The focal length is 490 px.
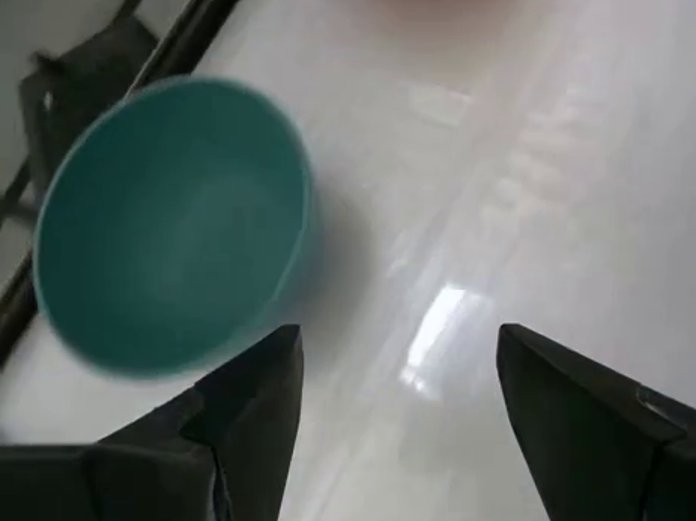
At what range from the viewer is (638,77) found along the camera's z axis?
0.860ft

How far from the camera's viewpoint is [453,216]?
0.888 feet

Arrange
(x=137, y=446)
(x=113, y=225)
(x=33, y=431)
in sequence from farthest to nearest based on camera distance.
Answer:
(x=33, y=431) > (x=113, y=225) > (x=137, y=446)

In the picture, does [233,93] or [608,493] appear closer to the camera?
[608,493]

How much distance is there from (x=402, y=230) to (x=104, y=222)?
0.166 metres

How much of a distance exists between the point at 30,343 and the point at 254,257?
178 mm

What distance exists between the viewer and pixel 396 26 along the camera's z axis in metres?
0.323

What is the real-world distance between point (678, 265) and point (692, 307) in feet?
0.068

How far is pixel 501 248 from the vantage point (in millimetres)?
257

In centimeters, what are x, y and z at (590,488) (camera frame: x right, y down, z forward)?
(3.6, 3.4, 7.1)

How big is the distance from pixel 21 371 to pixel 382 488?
10.10 inches

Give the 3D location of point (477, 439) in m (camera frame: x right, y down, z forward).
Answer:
(0.062, 0.086, 0.233)

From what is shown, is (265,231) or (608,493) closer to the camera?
(608,493)

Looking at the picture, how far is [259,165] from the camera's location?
282mm

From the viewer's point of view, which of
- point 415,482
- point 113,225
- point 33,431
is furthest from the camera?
point 33,431

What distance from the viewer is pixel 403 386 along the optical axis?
252 mm

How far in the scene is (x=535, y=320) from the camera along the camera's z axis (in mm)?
241

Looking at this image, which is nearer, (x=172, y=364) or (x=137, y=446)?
(x=137, y=446)

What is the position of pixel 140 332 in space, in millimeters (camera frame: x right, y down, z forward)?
(-111, 39, 261)

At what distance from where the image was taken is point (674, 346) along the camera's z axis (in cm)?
21.9

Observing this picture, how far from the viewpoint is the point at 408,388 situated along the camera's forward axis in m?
0.251

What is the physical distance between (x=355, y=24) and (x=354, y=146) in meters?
0.095
